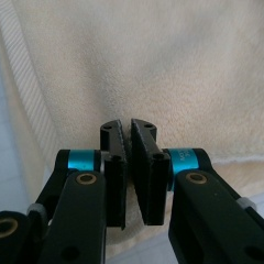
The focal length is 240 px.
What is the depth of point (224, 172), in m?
0.127
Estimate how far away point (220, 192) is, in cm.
6.4
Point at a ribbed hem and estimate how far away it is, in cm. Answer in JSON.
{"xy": [27, 89], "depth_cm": 16.1}
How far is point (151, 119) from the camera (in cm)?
14.5
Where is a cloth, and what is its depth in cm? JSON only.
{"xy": [210, 66], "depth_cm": 17.1}
